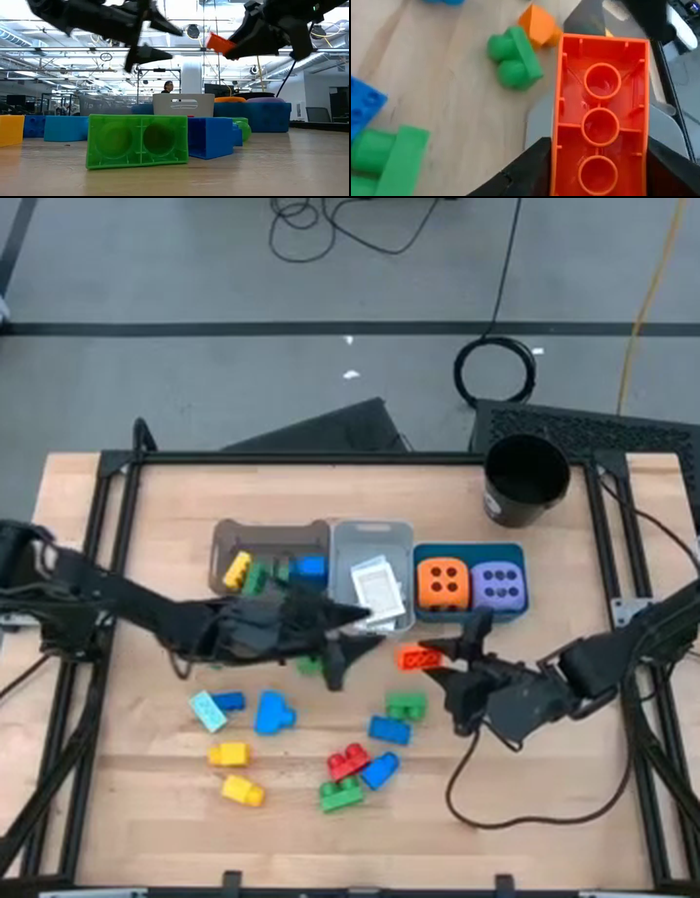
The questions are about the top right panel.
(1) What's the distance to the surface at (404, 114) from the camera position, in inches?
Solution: ~9.0 in
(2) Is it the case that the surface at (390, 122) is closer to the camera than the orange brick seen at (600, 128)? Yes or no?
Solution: No
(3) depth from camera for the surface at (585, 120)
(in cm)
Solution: ~9.2 cm
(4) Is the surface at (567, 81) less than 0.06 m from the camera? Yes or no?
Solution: No
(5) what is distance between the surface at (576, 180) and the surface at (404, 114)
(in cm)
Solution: ~17.5 cm
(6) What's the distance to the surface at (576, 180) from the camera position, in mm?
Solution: ~92 mm
